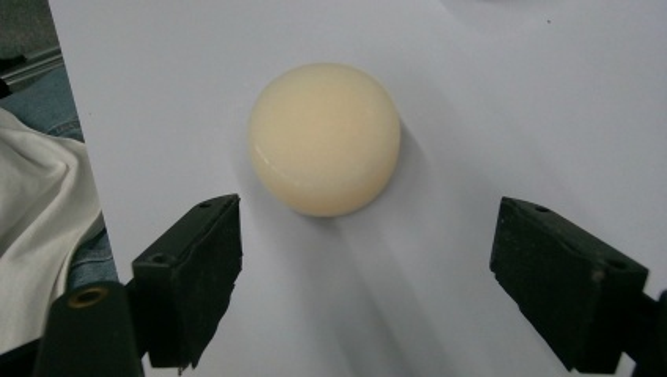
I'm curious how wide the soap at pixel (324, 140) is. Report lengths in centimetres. 6 centimetres
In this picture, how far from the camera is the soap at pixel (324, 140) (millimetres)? 128 millimetres
